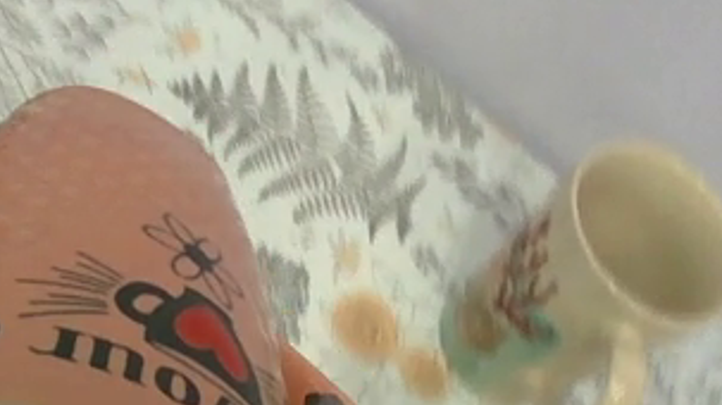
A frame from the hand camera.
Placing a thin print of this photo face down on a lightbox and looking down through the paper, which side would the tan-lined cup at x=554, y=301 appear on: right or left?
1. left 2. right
1
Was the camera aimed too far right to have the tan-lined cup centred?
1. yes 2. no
2
